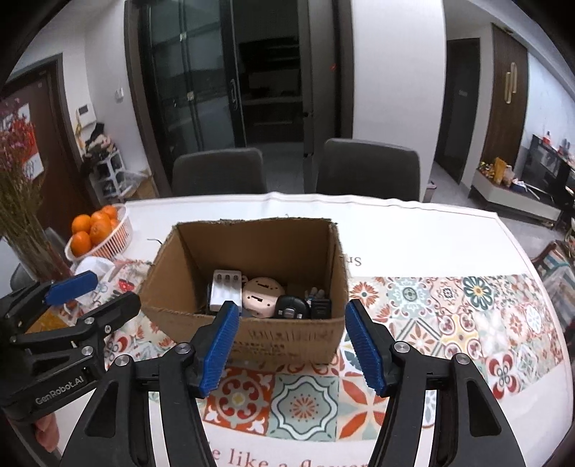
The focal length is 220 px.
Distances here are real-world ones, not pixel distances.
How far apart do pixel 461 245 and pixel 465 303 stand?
0.623ft

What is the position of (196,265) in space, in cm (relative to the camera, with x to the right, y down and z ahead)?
(-16.2, 3.1, 35.6)

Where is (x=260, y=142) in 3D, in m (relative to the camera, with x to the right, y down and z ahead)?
(-0.470, -1.611, 3.121)

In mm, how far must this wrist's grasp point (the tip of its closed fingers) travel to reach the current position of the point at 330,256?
179

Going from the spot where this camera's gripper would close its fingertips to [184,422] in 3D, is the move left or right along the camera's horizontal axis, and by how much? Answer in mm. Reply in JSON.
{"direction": "left", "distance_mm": 30}

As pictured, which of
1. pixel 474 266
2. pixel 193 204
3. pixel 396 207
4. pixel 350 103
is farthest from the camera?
pixel 350 103

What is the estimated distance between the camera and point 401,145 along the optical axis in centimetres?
119.0

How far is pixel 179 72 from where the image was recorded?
3.424ft

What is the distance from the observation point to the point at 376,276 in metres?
0.40

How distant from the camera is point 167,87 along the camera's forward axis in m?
1.11

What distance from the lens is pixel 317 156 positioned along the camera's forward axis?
5.155 feet

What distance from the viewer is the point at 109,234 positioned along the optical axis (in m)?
0.43

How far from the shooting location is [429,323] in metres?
0.31

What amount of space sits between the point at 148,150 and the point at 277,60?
2.37m

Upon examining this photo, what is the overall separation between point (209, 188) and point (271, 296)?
0.53m

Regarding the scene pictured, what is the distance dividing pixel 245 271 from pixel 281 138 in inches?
124.73

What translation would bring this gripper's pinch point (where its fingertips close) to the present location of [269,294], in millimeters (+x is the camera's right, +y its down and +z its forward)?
(-34, 36, 207)

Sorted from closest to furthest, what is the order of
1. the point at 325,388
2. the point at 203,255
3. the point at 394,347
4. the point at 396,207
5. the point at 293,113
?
the point at 394,347, the point at 325,388, the point at 203,255, the point at 396,207, the point at 293,113

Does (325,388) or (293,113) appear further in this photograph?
(293,113)

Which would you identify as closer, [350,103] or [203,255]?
[203,255]

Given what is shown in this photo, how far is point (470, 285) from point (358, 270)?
26.5cm

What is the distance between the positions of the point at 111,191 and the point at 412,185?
2.12m

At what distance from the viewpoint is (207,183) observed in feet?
2.32

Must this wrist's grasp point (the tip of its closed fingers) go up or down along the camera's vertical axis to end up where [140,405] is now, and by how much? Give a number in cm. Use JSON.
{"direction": "down", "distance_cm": 1.8}

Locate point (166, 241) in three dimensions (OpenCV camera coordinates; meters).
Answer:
(-0.173, -0.009, 0.275)

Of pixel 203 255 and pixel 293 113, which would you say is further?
pixel 293 113

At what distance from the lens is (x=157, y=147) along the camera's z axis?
4.745 feet
